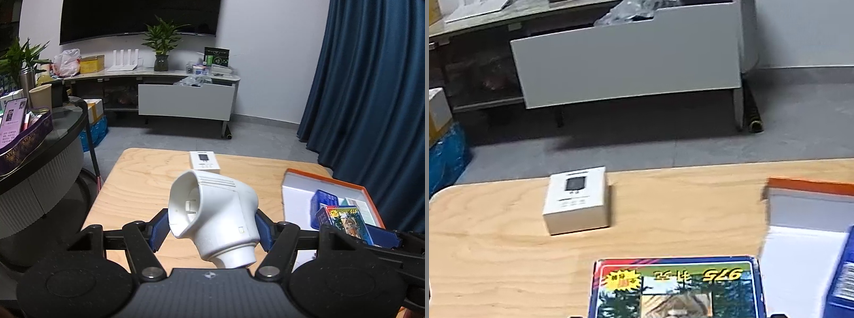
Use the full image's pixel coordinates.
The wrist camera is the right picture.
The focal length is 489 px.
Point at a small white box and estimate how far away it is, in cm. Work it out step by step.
Position in the image: (577, 202)
Opposite edges: (543, 206), (610, 197)
Apparent size = sqrt((610 - 543)**2 + (206 - 197)**2) = 68 px
Real size ~ 6.3 cm
Distance from the camera = focal length * real size / apparent size = 489 * 6.3 / 68 = 45.3 cm
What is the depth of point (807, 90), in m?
1.648
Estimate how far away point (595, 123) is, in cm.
157.5
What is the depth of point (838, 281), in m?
0.307
